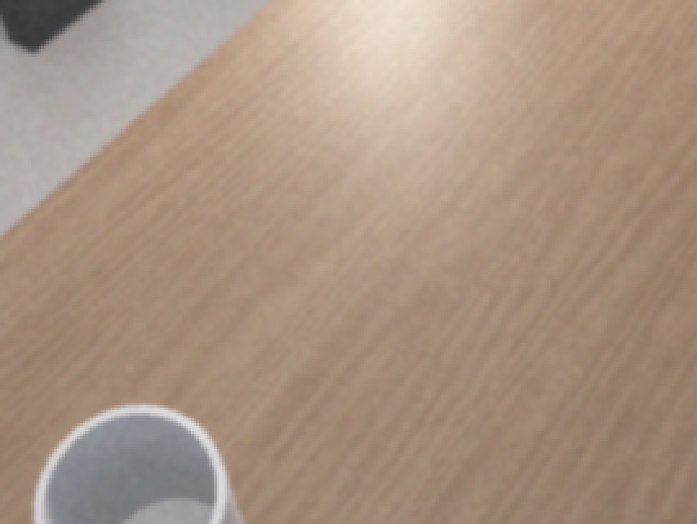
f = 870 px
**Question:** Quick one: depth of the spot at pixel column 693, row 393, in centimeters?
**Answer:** 41 centimetres

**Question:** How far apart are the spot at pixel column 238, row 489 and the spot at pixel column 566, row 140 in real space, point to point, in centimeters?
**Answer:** 27 centimetres

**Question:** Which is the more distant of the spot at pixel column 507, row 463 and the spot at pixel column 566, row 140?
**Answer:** The spot at pixel column 566, row 140

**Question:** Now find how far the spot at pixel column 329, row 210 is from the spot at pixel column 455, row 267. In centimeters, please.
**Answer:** 8 centimetres

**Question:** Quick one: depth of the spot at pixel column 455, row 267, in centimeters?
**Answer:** 46 centimetres

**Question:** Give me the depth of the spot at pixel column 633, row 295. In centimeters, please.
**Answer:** 44 centimetres

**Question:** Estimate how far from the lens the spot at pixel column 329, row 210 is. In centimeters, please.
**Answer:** 48 centimetres

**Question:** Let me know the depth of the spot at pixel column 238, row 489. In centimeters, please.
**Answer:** 39 centimetres

